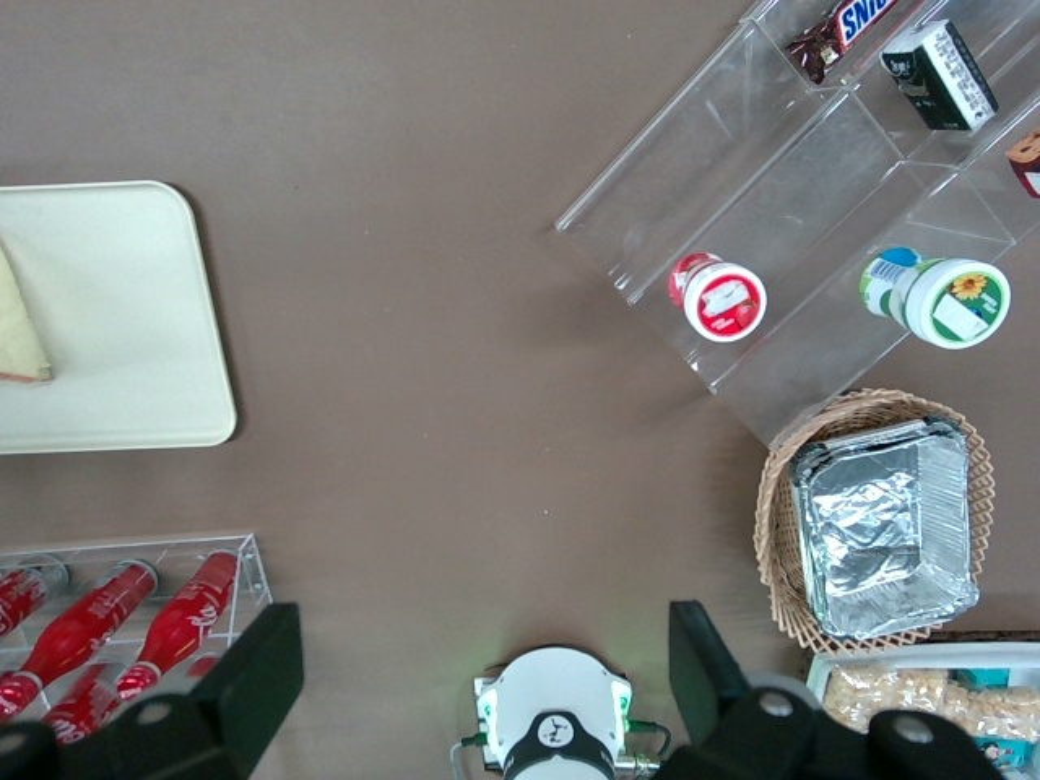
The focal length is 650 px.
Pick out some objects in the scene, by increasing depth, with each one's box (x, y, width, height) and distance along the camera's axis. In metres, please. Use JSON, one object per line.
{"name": "clear plastic divided tray", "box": [556, 0, 484, 445], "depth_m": 0.573}
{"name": "foil-wrapped tray", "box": [791, 416, 187, 224], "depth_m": 0.607}
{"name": "wicker basket", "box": [754, 390, 240, 263], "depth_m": 0.659}

